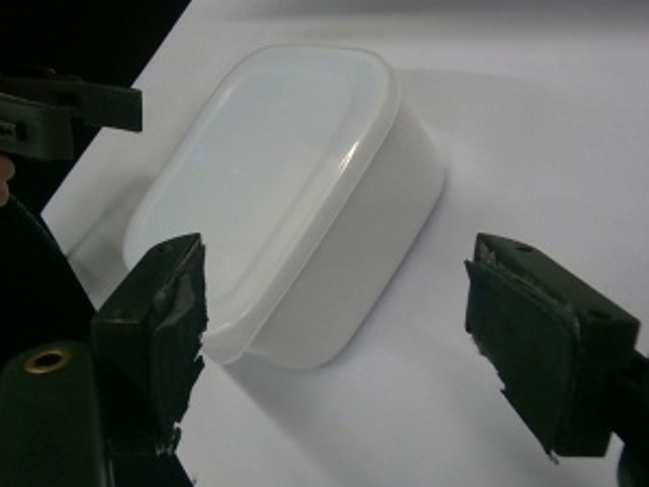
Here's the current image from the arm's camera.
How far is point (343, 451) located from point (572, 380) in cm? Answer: About 12.9 centimeters
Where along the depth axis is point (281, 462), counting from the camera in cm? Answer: About 19.4 centimeters
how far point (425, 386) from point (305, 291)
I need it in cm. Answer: About 5.6 centimeters
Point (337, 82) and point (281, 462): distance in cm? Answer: About 15.6 centimeters
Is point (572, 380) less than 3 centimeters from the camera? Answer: No
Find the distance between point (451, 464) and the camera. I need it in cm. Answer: About 15.7 centimeters
